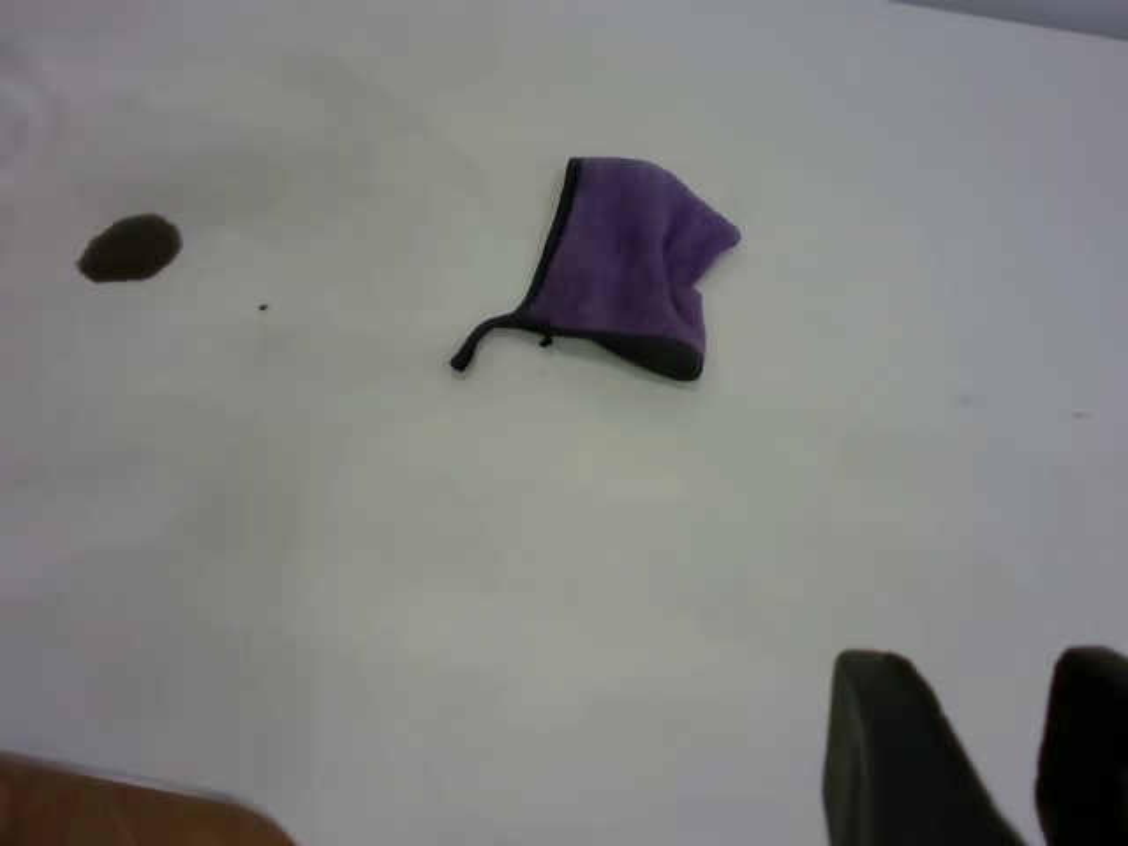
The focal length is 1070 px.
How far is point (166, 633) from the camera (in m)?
0.480
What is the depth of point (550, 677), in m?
0.478
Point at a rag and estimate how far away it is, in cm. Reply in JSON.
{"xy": [633, 263], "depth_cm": 57.0}
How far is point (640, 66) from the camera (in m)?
0.669
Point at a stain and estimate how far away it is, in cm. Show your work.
Position in the image: (127, 249)
Opposite edges: (92, 280), (170, 222)
Size in the image = sqrt((170 - 92)^2 + (280 - 222)^2) = 97 px
Physical size ≈ 5.2 cm
Distance from the camera = focal length * physical size / size in the image = 1070 * 5.2 / 97 = 57.4 cm
